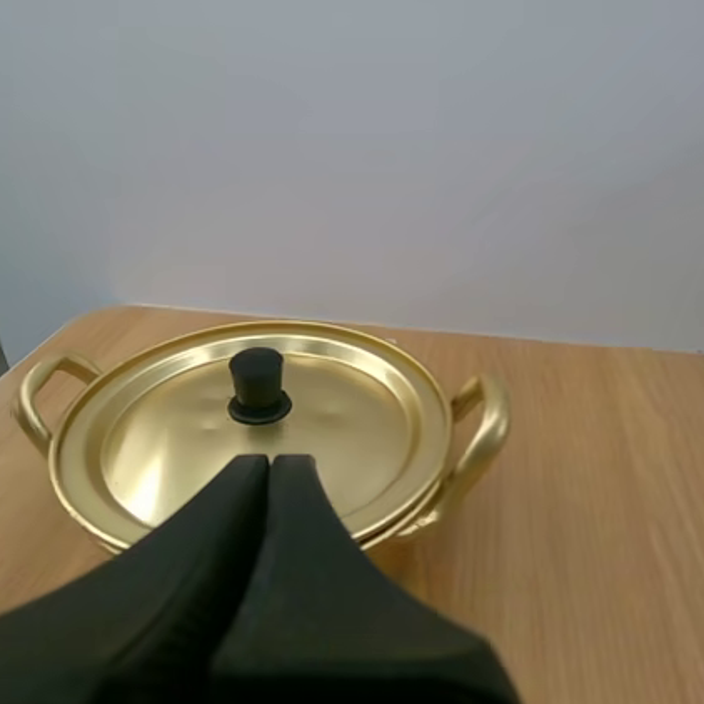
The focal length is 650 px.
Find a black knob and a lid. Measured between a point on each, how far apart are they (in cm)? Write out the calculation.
Black knob: pixel (249, 379), depth ≈ 24.9 cm
Lid: pixel (329, 394), depth ≈ 28.3 cm
Difference in the image plane ≈ 3.1 cm
Depth difference = 28.3 − 24.9 = 3.4 cm
Distance = √(difference in the image plane² + depth difference²) = √(3.1² + 3.4²) = 4.6 cm
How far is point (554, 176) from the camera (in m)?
0.420
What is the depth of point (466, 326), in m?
0.491
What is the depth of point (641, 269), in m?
0.438
